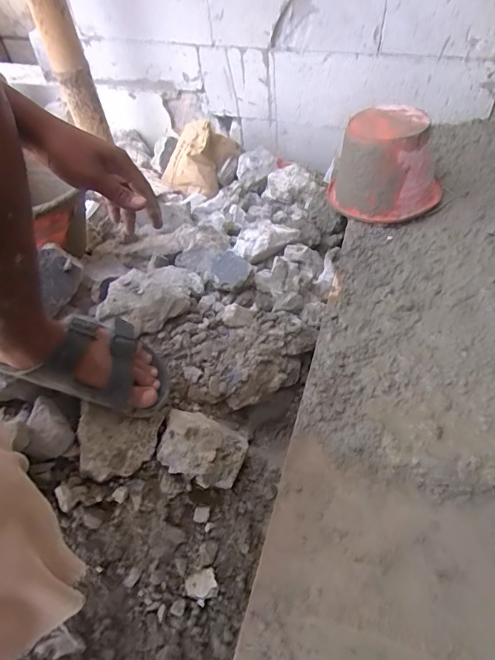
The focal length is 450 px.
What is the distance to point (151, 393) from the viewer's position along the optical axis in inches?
23.27

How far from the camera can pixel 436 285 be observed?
84.5 cm

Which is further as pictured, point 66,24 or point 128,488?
point 66,24

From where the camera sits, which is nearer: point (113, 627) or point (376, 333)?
point (113, 627)

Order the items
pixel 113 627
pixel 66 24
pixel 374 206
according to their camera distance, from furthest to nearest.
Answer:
pixel 66 24 > pixel 374 206 > pixel 113 627

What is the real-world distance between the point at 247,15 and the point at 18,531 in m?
1.41

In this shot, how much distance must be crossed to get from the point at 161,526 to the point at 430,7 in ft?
4.32

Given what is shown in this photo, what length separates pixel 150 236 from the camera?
970 mm

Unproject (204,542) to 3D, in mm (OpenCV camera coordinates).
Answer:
(-59, 293, 620)

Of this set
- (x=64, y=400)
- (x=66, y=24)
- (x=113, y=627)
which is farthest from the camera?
(x=66, y=24)

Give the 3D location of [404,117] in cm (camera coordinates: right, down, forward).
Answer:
(32.1, -43.3, 91.7)

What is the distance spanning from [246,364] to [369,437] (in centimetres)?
21.1

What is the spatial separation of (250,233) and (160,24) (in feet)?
2.81

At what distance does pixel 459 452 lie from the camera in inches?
24.94

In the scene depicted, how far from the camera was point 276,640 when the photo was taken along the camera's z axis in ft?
1.64

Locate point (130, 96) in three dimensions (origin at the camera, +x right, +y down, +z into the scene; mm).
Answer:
(-400, -802, 1540)

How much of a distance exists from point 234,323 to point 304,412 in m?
0.18

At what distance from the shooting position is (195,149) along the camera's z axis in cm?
128.9

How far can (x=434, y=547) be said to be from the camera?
57.8cm

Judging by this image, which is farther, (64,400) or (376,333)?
(376,333)

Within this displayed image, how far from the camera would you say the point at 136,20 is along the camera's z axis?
1.35 metres

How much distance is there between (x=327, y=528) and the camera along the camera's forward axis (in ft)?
1.91

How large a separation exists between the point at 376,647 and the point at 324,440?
0.25 meters
